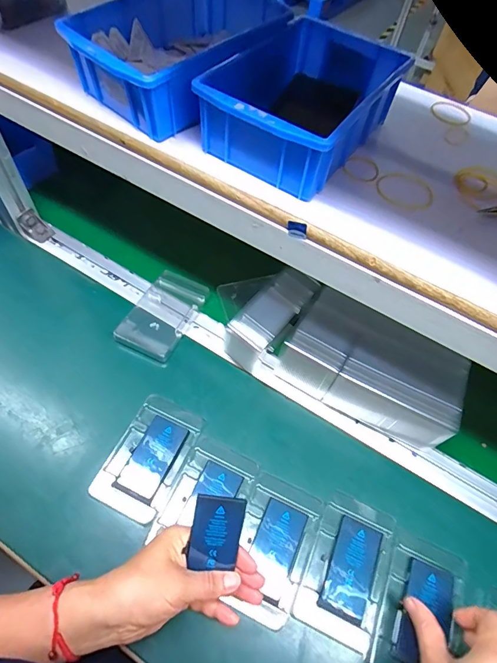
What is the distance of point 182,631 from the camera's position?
0.364 meters

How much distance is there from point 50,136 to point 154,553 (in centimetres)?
45.0

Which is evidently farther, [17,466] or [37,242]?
[37,242]

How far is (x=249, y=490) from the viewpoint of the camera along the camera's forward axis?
1.423 ft

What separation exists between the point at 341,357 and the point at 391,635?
0.273 meters

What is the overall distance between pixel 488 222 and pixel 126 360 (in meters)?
0.431

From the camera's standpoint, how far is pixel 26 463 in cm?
43.8

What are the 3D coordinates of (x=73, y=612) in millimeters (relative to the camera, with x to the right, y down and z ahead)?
(-136, 219, 308)

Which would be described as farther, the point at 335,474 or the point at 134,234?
the point at 134,234

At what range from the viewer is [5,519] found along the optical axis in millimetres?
412

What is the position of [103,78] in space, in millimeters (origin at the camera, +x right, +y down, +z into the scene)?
(-140, -245, 382)

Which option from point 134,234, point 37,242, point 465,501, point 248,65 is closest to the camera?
point 248,65

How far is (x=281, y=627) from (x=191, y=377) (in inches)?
10.98

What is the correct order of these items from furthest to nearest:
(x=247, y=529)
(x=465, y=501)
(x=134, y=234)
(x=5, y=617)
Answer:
(x=134, y=234) → (x=465, y=501) → (x=247, y=529) → (x=5, y=617)

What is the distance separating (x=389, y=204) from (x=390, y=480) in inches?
12.00

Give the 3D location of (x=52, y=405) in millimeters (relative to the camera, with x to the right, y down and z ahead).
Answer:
(-232, 88, 469)

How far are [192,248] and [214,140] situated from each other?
545mm

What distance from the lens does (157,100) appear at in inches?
13.84

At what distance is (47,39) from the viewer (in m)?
0.502

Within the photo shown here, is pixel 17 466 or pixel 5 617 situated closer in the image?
pixel 5 617

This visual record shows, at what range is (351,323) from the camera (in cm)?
48.4

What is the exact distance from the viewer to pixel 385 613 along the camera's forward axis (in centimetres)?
38.7

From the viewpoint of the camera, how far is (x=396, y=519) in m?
0.430
